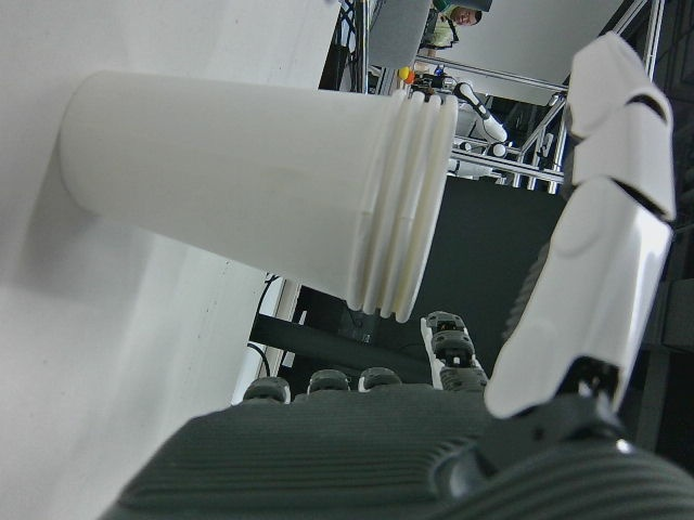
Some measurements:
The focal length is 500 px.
the point at (529, 411) depth (from camera) (cm) = 7.6
nearer of the point at (635, 306) and the point at (400, 147) = point at (635, 306)
the point at (228, 185) z-depth (cm) = 15.4
depth at the point at (33, 467) (cm) = 19.2
distant one of the point at (208, 141), the point at (211, 481) = point at (208, 141)
